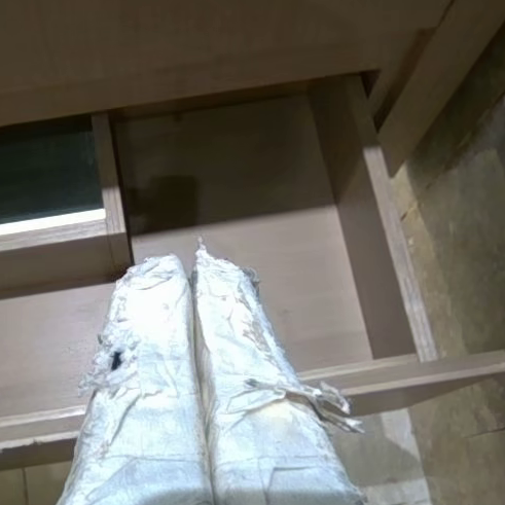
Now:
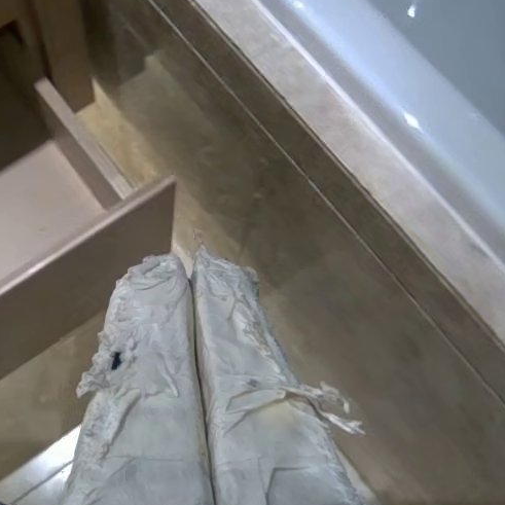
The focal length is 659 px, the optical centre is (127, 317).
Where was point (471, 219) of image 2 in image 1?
out of view
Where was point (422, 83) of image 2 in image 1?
out of view
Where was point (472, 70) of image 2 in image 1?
out of view
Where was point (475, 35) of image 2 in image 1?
out of view
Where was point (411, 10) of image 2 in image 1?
out of view
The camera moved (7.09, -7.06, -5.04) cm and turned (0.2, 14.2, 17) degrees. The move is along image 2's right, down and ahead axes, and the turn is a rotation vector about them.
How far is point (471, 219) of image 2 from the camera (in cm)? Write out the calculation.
In image 1: out of view, so can't triangulate
Depth ≈ 50.6 cm
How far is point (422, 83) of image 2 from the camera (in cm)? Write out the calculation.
In image 1: out of view, so can't triangulate
Depth ≈ 52.2 cm
